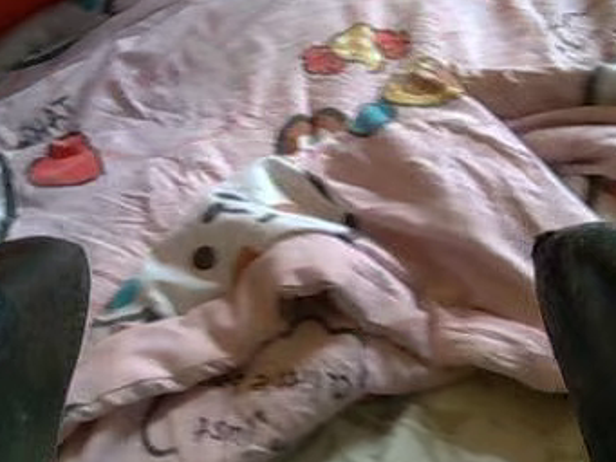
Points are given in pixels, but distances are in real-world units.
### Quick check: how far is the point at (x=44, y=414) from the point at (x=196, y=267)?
0.397 m.

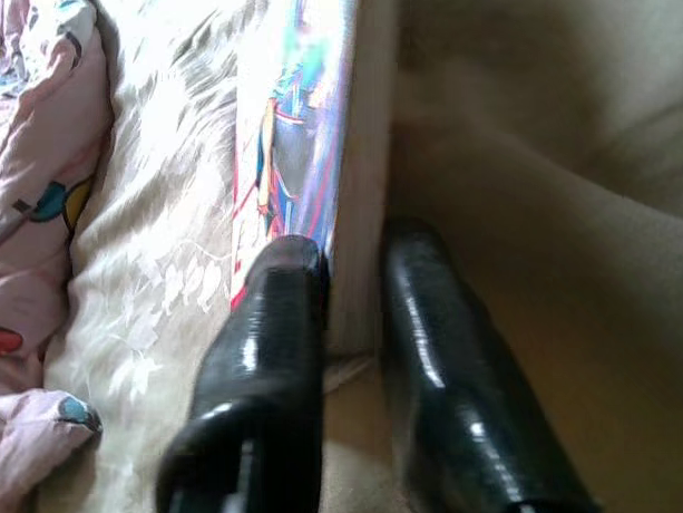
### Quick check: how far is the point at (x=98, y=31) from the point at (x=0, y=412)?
0.371 m.

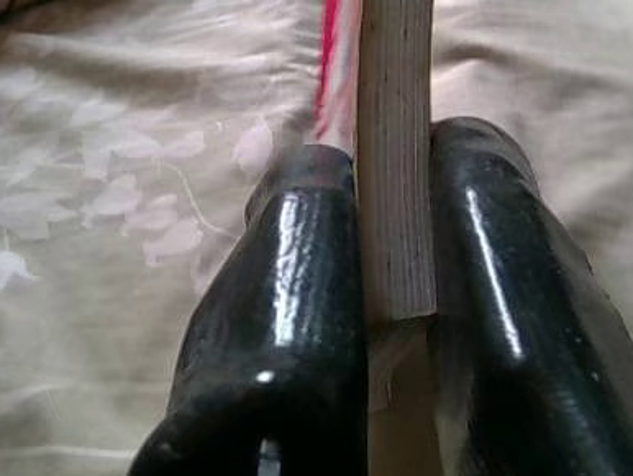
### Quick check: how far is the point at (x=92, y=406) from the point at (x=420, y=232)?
0.205 m.

